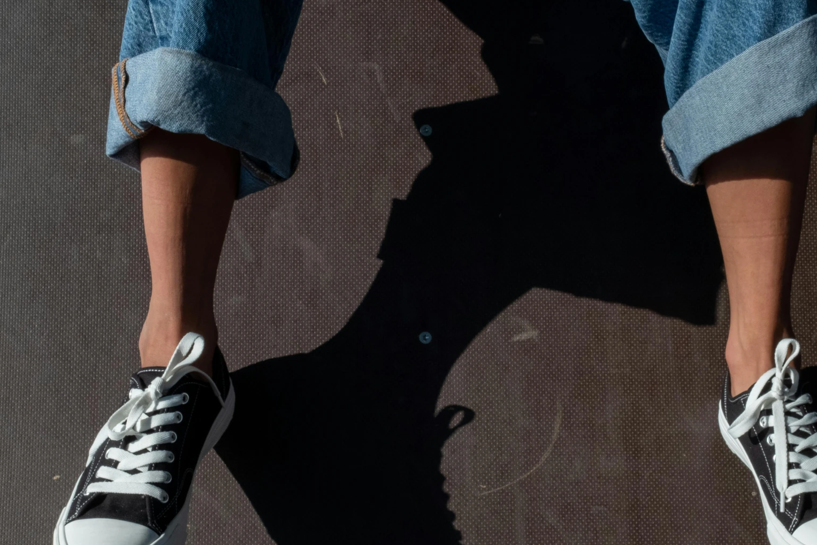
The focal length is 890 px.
1. Would you say the black canvas sneaker @ column 141, row 481 sits under 50 cm away from the camera? (yes/no)
No
2. is the rolled-up denim cuff @ column 775, row 86 more distant from the lens than the point at column 351, row 13
(yes/no)
No
3. How much farther into the scene does the point at column 21, row 541 lie than the white toe cap @ column 106, row 539? (Unit: centimetres)
10.9 cm
4. Tell me how far it is between the black canvas sneaker @ column 141, row 481 and the white toe cap @ column 106, row 539. (Unit: centimetres)
5.2 cm
5. i need the depth for the point at column 417, row 185
(Unit: centimetres)
86.6 cm
